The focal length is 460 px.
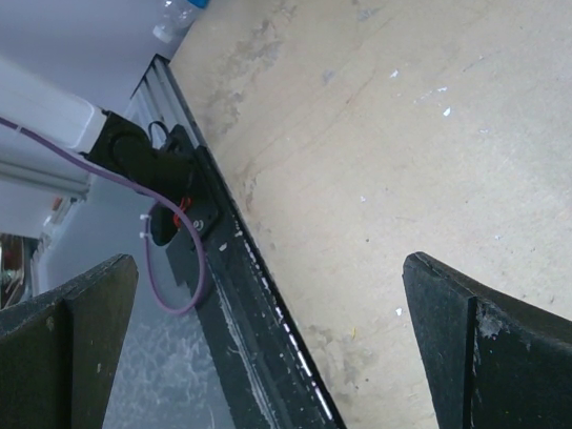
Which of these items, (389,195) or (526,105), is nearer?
(526,105)

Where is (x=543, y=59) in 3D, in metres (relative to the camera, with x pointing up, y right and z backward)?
(0.110, 0.182, -0.324)

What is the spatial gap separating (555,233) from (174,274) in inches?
17.45

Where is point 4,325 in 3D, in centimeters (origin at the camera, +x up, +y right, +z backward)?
(-2.1, -5.4, -8.5)

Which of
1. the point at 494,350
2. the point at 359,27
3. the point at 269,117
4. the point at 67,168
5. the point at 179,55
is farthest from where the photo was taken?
the point at 67,168

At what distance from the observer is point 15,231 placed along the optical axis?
1.071 meters

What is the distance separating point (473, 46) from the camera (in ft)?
1.198

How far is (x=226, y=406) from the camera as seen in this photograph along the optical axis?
18.51 inches

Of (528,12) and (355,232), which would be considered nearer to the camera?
(528,12)

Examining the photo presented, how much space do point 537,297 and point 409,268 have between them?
0.198m

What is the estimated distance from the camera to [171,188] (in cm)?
57.4

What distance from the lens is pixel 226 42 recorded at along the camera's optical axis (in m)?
0.638

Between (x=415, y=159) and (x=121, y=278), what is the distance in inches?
11.86

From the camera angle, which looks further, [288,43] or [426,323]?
[288,43]

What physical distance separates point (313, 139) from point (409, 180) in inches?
5.01

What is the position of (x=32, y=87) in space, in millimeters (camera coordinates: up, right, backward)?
(130, -262, -455)

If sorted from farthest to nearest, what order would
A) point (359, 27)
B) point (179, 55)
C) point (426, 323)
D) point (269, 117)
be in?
point (179, 55), point (269, 117), point (359, 27), point (426, 323)

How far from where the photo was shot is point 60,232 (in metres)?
0.936

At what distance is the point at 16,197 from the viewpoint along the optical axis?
0.982 meters

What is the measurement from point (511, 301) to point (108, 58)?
79.2cm

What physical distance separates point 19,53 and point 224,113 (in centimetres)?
36.4

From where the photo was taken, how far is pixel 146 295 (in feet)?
2.062

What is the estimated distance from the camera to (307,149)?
0.476 meters
